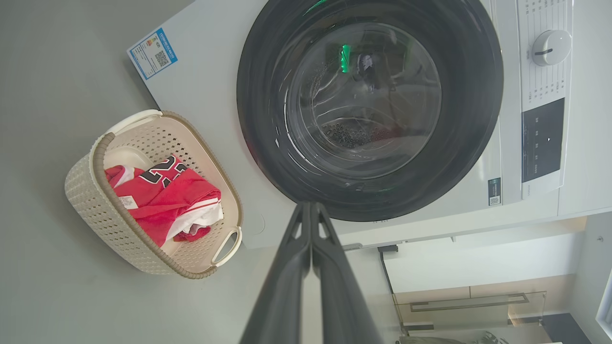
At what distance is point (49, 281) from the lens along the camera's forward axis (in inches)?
12.74

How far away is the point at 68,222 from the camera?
35.9cm

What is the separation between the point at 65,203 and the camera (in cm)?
35.7

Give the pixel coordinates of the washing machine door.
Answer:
(368, 101)
